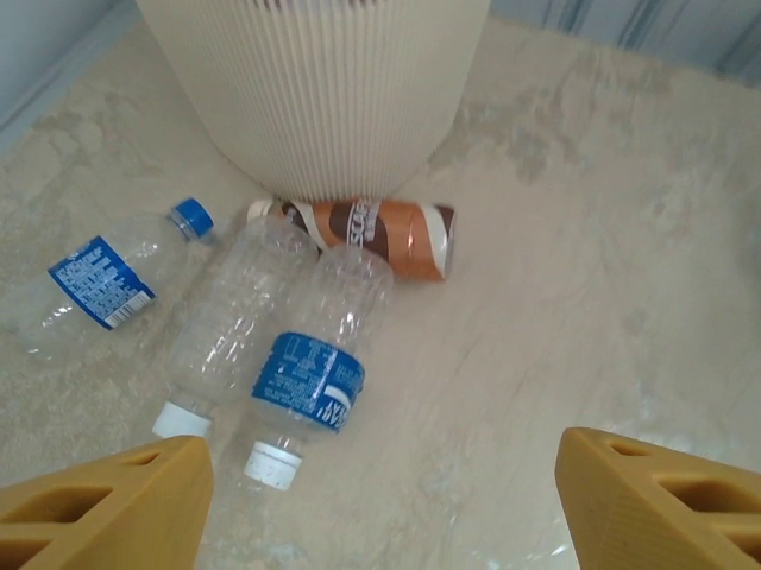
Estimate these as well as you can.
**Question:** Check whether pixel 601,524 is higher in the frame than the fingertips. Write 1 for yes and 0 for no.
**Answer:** 0.

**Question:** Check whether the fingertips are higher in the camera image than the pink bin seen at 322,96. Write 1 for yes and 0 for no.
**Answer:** 0.

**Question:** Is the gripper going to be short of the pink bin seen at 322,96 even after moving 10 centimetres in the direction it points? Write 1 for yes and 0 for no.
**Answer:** 1

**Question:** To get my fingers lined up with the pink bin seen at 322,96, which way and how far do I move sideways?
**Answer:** It comes to 3.3 centimetres to the left.

